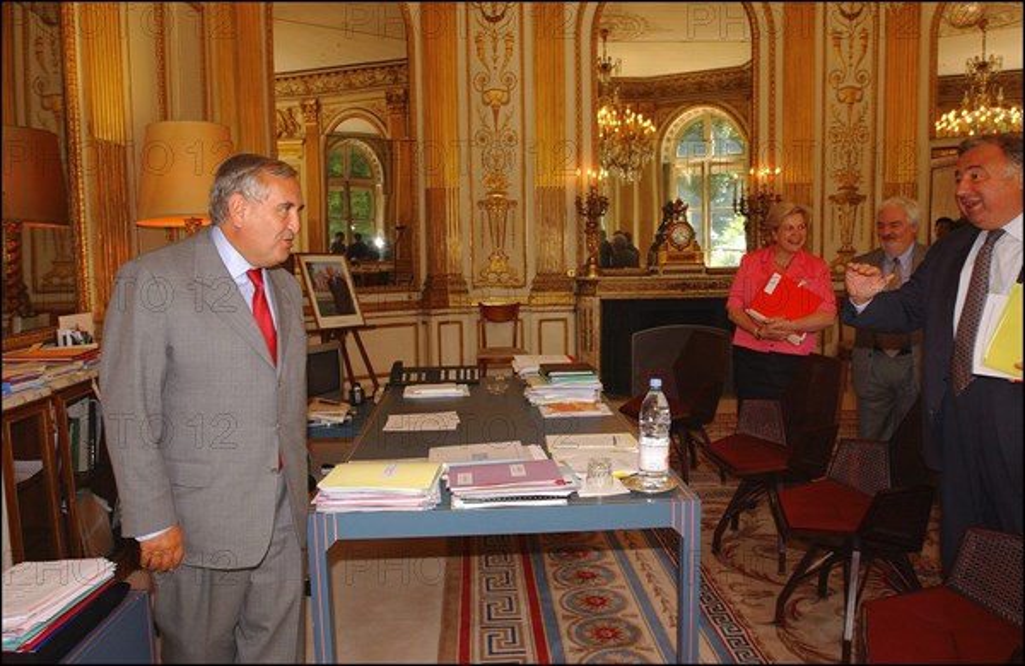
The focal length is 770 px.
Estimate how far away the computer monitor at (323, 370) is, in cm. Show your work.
Edge pixels: (324, 342), (326, 397)
Physical size ~ 33.6 cm
Apparent size = sqrt((326 - 324)**2 + (397 - 342)**2) = 55 px
Distance from the camera = focal length * physical size / apparent size = 770 * 33.6 / 55 = 470.4 cm
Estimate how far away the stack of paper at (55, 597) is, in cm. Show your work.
Edge pixels: (2, 577), (114, 577)
Physical size ~ 26.1 cm
Apparent size = 114 - 2 = 112 px
Distance from the camera = focal length * physical size / apparent size = 770 * 26.1 / 112 = 179.4 cm
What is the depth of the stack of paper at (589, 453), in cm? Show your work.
Edge pixels: (547, 451), (637, 451)
Physical size ~ 28.7 cm
Apparent size = 637 - 547 = 90 px
Distance from the camera = focal length * physical size / apparent size = 770 * 28.7 / 90 = 245.5 cm
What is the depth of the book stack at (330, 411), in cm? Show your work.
Edge pixels: (307, 409), (352, 416)
Physical size ~ 23.1 cm
Apparent size = sqrt((352 - 307)**2 + (416 - 409)**2) = 46 px
Distance from the camera = focal length * physical size / apparent size = 770 * 23.1 / 46 = 386.7 cm
